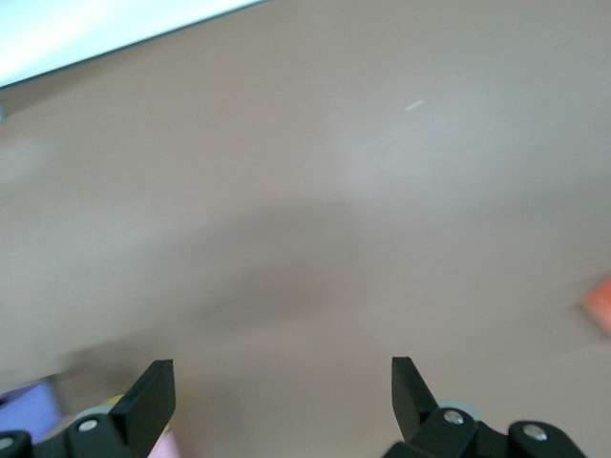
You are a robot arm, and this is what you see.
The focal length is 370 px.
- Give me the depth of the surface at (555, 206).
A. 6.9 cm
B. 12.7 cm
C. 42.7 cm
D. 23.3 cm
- C
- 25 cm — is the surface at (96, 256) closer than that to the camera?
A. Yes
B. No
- B
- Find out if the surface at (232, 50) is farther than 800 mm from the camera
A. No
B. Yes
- A
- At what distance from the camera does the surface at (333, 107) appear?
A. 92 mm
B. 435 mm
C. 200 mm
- B
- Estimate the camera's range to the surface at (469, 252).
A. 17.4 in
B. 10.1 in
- A
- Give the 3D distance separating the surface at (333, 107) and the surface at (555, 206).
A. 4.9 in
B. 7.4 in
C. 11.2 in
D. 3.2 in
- C
